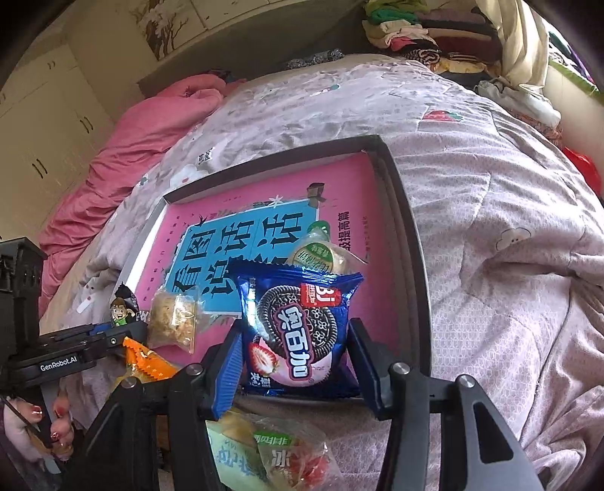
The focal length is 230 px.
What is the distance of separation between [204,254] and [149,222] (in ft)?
0.418

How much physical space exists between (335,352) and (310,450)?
0.173ft

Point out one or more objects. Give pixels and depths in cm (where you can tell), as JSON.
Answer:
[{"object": "clear green-printed bag", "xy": [272, 453]}, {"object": "blue cookie packet", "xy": [298, 328], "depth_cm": 10.2}, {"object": "pink blanket", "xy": [125, 159], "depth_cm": 53.1}]

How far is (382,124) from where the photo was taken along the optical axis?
280 mm

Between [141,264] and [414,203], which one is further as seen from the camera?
[141,264]

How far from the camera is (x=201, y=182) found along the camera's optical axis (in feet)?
0.905

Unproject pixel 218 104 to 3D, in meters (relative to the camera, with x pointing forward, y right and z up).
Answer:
(0.813, -0.364, 0.718)

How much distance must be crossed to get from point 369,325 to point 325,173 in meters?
0.162

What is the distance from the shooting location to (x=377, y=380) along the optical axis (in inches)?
2.72

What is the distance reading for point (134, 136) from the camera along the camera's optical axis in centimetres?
51.7

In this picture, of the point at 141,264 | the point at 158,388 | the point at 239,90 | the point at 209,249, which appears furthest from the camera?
the point at 239,90

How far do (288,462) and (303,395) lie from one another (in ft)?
0.125

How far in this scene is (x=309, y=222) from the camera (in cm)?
19.9

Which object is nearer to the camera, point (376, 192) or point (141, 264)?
point (376, 192)

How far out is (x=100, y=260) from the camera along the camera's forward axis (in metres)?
0.278

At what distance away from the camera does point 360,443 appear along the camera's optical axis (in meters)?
0.099

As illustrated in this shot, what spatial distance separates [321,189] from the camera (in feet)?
0.713

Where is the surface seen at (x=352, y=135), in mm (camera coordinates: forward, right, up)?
(289, 76, 184)
